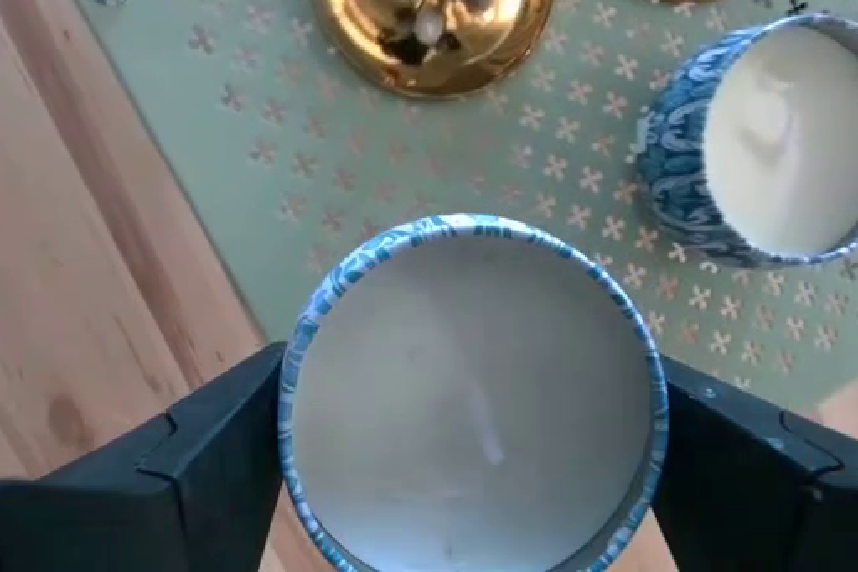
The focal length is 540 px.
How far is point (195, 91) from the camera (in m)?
0.14
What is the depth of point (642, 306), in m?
0.16
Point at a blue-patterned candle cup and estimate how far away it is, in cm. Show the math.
Pixel: (475, 420)
Edge pixels: (280, 392), (666, 392)
Size in pixels = 666 - 280 = 386 px
True size ≈ 5.6 cm
Depth = focal length * true size / size in pixels = 540 * 5.6 / 386 = 7.8 cm
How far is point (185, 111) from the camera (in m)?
0.14
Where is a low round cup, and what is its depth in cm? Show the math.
Pixel: (672, 171)
Edge pixels: (768, 23), (790, 264)
Size in pixels = sqrt((790 - 768)^2 + (264 - 23)^2) = 242 px
True size ≈ 5.7 cm
Depth = focal length * true size / size in pixels = 540 * 5.7 / 242 = 12.7 cm
